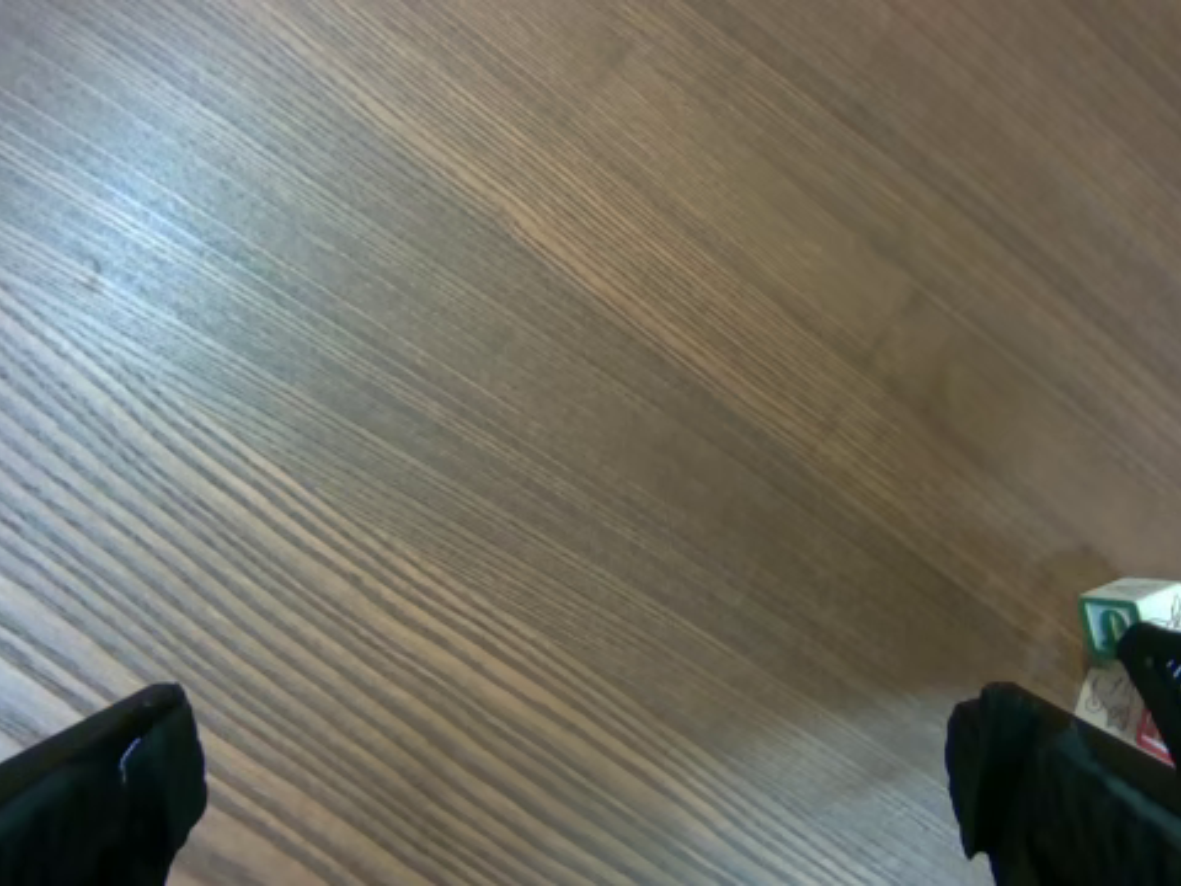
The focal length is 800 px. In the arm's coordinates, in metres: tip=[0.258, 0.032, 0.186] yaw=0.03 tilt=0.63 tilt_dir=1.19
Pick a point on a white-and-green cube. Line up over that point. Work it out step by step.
White-and-green cube: at (1135, 601)
Where the gripper would land: (428, 598)
Error right in the picture ~ 0.299 m
Error up in the picture ~ -0.004 m
Picture right, in the arm's axes = (cos(yaw), sin(yaw)) = (cos(0.03), sin(0.03)) = (1.000, 0.030)
Picture up, in the arm's axes = (-sin(yaw), cos(yaw)) = (-0.030, 1.000)
Move = error right * picture right + error up * picture up = 0.299 * (1.000, 0.030) + (-0.004) * (-0.030, 1.000) = (0.299, 0.005) m
Target = tip + move = (0.258, 0.032) + (0.299, 0.005) = (0.557, 0.037) m
Distance to move = sqrt(0.299**2 + 0.005**2) = 0.299 m
Lined up before the move (within 0.02 m)? 0.299 >= 0.02, so no
